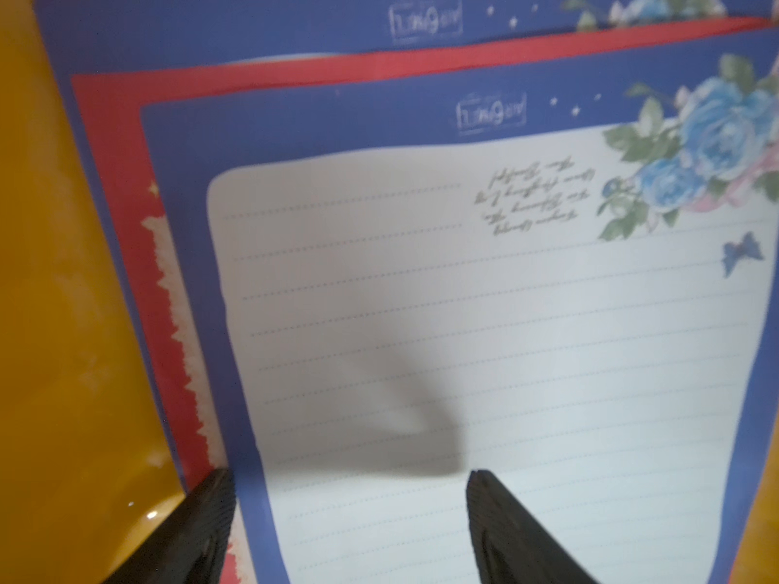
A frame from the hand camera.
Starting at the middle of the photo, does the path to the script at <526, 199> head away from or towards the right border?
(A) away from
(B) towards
B
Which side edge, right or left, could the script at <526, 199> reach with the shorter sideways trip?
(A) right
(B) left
A
